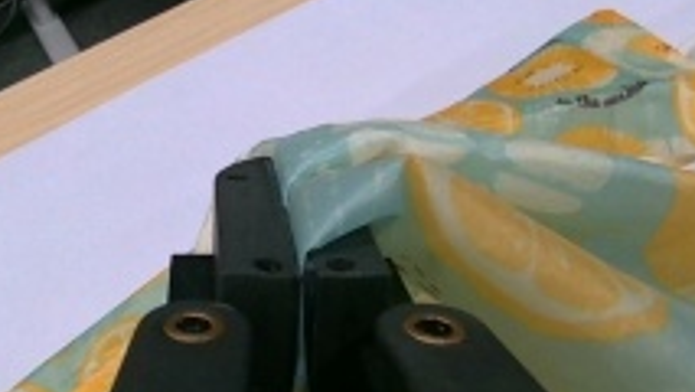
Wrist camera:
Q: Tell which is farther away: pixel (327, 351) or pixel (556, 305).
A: Pixel (556, 305).
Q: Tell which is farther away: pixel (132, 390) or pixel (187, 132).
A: Pixel (187, 132).
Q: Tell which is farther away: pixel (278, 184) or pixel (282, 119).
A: Pixel (282, 119).
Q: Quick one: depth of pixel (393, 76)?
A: 38.2 cm.
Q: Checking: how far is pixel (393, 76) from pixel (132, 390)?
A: 33.2 cm.
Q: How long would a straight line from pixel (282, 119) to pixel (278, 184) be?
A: 25.4 cm.
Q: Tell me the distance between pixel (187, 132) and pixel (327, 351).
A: 29.7 cm.
